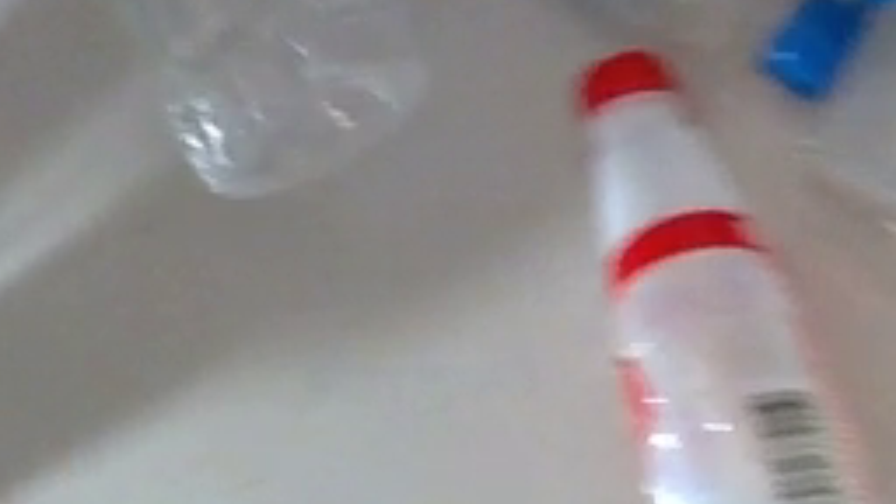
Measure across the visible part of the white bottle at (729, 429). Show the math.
True span ≈ 4.9 cm
Edges: (642, 454), (834, 401)
Apparent span = √((834 - 642)² + (454 - 401)²) = 199 px
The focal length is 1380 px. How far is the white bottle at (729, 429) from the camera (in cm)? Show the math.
Distance from the camera = focal length · true span / apparent span = 1380 · 4.9 / 199 = 34.0 cm
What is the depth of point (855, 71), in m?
0.35
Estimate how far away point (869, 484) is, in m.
0.36
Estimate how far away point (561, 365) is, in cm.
41.1
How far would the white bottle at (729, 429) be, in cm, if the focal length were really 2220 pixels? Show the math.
Distance from the camera = focal length · true span / apparent span = 2220 · 4.9 / 199 = 54.7 cm
